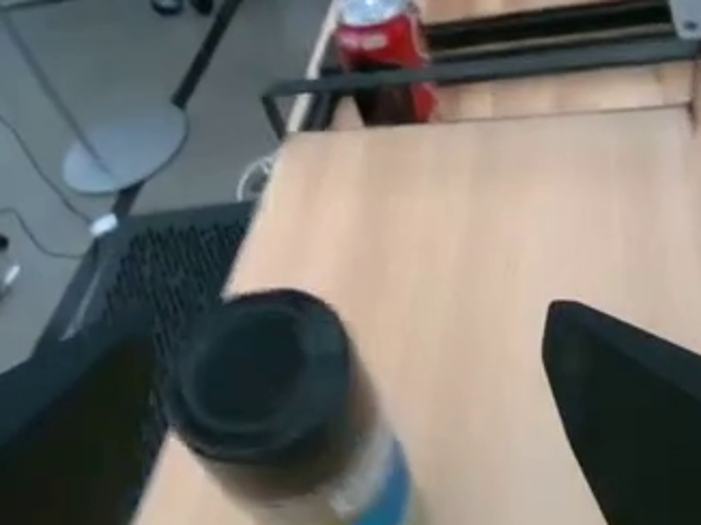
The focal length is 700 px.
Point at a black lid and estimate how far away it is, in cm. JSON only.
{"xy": [259, 392], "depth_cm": 14.8}
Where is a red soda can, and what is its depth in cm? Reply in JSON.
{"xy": [379, 33], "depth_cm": 49.5}
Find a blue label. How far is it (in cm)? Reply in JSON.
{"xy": [379, 523], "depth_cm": 17.9}
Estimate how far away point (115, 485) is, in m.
0.088
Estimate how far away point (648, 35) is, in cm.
55.5
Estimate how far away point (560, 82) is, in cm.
57.0
